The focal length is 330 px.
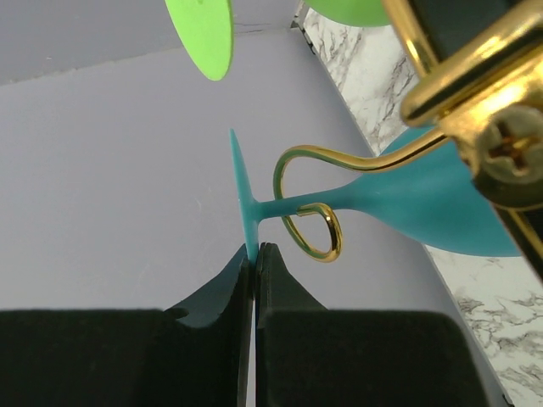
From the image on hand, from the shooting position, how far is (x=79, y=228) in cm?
39.5

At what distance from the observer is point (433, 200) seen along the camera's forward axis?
139 mm

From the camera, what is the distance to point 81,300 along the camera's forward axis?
1.217ft

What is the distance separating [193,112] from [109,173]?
14.5 centimetres

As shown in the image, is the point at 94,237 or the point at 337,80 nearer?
the point at 94,237

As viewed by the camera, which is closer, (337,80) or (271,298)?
(271,298)

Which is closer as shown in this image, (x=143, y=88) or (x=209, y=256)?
(x=209, y=256)

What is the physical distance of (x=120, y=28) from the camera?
44.1 centimetres

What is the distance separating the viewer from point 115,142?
44.1 centimetres

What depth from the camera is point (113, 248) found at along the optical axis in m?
0.397

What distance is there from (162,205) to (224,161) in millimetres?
105

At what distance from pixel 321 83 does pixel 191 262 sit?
14.27 inches

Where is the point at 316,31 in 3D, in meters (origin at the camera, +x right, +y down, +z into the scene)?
(0.064, -0.269, 0.504)

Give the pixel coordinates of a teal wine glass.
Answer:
(441, 203)

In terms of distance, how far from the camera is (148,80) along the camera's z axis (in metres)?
0.483

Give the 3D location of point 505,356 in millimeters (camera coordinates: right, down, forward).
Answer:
(281, 181, 400)

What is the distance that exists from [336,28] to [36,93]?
0.417 m

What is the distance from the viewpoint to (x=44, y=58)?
16.86 inches
